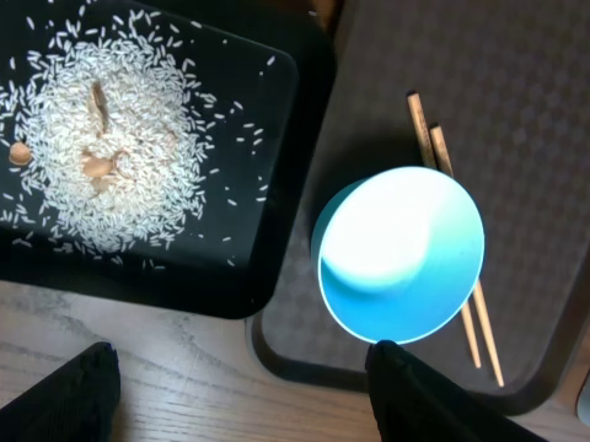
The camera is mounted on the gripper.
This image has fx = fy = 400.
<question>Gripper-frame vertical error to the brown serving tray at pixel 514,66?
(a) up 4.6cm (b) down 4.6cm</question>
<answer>(a)</answer>
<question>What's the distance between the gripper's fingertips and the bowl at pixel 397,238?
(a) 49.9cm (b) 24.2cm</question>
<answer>(b)</answer>
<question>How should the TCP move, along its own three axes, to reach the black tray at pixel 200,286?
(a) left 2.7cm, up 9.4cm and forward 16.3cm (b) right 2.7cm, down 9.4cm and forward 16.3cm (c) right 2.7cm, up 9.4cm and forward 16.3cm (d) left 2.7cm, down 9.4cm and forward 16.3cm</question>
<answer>(d)</answer>
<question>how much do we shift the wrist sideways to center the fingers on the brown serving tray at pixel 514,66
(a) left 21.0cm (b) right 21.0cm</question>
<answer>(b)</answer>
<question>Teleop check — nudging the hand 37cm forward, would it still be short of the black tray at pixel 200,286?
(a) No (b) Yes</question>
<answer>(a)</answer>
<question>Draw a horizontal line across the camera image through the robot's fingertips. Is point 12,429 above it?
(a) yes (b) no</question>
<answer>(b)</answer>
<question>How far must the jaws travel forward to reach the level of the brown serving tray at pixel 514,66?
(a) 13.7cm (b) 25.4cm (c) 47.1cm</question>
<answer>(b)</answer>
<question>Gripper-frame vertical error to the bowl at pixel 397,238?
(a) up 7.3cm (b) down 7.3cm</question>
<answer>(b)</answer>
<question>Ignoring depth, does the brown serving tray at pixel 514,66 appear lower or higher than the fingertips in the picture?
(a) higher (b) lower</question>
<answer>(a)</answer>
